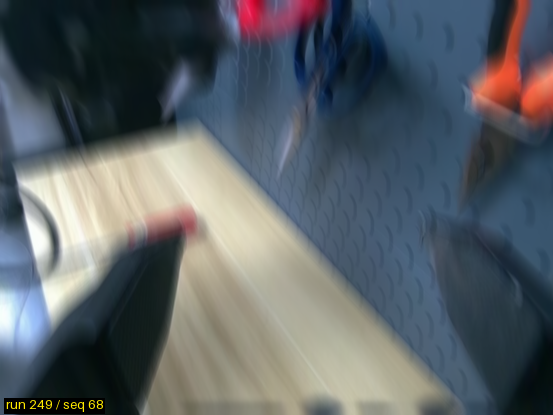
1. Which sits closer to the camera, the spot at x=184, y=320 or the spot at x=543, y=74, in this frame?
spot at x=543, y=74
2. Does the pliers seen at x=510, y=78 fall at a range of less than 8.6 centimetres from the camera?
no
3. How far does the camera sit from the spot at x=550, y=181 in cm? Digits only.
19
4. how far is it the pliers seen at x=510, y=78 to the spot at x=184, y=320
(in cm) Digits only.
33
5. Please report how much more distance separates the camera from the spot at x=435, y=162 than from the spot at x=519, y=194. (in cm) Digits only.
4
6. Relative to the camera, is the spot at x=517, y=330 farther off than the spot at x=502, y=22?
no
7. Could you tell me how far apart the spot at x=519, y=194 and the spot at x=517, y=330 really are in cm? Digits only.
18
